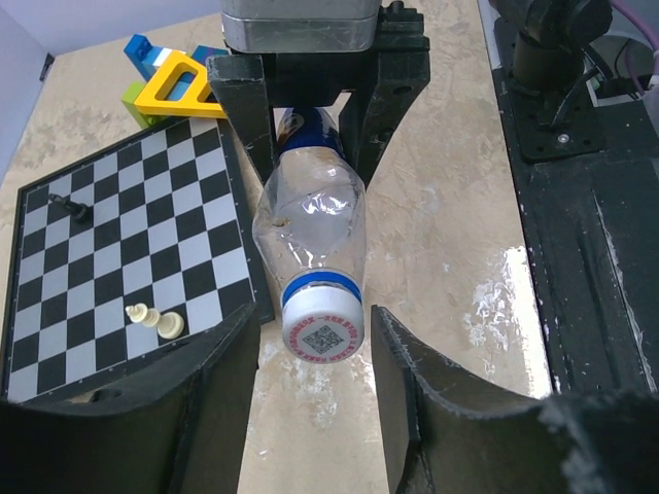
> If the only one of the white cap located at (321, 316) and the blue label located at (305, 128) left unmoved is the one nearest the lens, is the white cap located at (321, 316) left unmoved?
yes
> Is the strip of image to the left of the chessboard located at (163, 242) narrower than the strip to its right?
yes
> Would the white cap located at (321, 316) need a longer hook than the blue label located at (305, 128) to pull it in to the camera?
no
